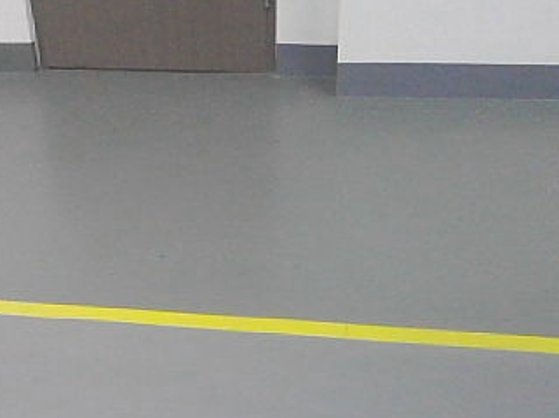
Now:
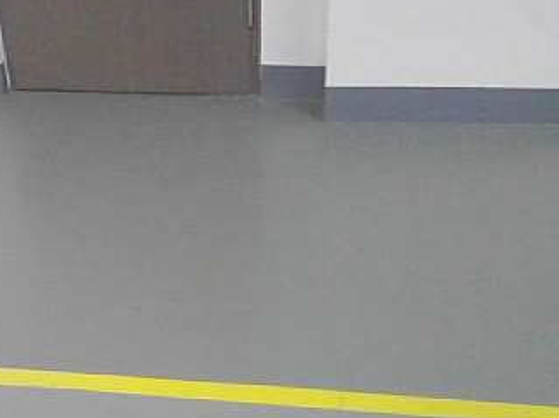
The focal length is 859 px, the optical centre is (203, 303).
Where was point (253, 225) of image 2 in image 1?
[267, 186]
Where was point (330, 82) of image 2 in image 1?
[341, 59]
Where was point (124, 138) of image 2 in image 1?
[148, 111]
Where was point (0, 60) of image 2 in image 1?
[31, 39]
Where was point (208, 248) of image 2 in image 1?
[225, 205]
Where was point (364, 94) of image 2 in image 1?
[374, 71]
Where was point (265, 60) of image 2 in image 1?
[280, 39]
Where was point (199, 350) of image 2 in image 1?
[217, 290]
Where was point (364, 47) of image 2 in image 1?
[374, 26]
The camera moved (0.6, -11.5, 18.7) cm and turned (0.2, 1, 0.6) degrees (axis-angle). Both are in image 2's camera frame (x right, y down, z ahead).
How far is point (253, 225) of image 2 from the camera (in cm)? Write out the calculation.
In image 1: (267, 186)
Lens distortion: small
Without the rotation = (267, 186) rotated by (-0.2, -1, -0.6) degrees = (251, 189)
Disparity in y = 189 - 225 = -36 px
Pixels from centre = 189 - 303 = -114 px
Depth = (focal length * move down - pixels from centre * move ahead) / disparity = (859 * (-11.5) - (-114) * 18.7) / (-36) = (-9878.5 - (-2131.8)) / (-36) = -7746.7 / (-36) = 215.2 cm
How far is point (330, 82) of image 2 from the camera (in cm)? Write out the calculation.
In image 1: (341, 59)
Lens distortion: small
Without the rotation = (341, 59) rotated by (-0.2, -1, -0.6) degrees = (323, 62)
Disparity in y = 62 - 82 = -20 px
Pixels from centre = 62 - 303 = -241 px
Depth = (focal length * move down - pixels from centre * move ahead) / disparity = (859 * (-11.5) - (-241) * 18.7) / (-20) = (-9878.5 - (-4506.7)) / (-20) = -5371.8 / (-20) = 268.6 cm
